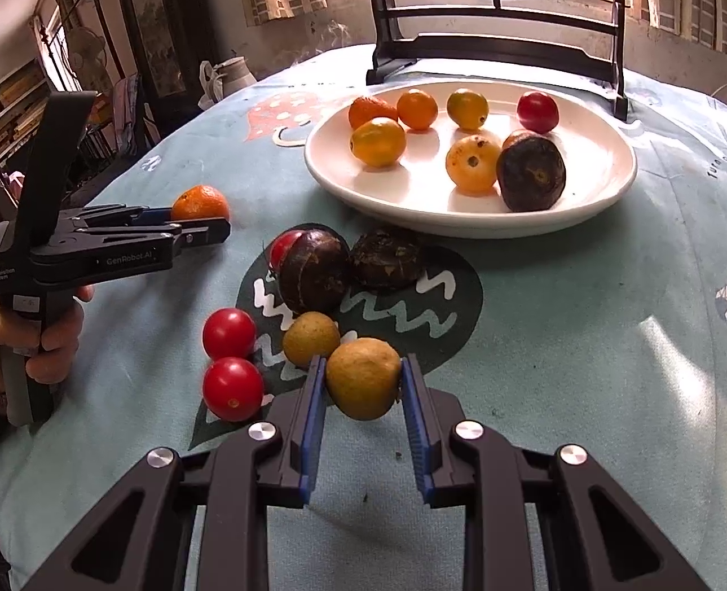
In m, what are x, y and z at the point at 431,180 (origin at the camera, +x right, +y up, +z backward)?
(0.048, 0.081, -0.232)

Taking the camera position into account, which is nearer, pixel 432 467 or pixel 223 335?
pixel 432 467

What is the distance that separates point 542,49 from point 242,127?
414 millimetres

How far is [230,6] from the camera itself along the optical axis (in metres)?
1.040

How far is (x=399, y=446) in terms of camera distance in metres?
0.134

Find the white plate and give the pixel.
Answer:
(411, 209)

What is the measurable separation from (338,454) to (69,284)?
155 millimetres

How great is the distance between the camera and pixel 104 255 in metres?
0.137

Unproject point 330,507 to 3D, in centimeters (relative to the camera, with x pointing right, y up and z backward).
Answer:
(-1.3, -8.6, -12.1)

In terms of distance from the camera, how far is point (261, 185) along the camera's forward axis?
0.282 m

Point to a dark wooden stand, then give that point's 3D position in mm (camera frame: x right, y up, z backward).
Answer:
[496, 51], at (184, 335, -366)

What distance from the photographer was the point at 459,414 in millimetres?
89

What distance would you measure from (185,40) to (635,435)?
5.654 feet

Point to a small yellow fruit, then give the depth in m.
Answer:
(363, 378), 0.107 m

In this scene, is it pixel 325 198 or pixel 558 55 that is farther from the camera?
pixel 558 55

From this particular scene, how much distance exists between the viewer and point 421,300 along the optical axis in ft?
0.588

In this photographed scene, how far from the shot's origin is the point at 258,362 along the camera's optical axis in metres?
0.174

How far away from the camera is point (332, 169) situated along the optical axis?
243mm

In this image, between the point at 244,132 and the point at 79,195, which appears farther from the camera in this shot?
the point at 79,195

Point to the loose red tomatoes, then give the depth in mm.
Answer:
[232, 388], 139 mm

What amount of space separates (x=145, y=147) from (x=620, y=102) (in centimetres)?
208.2
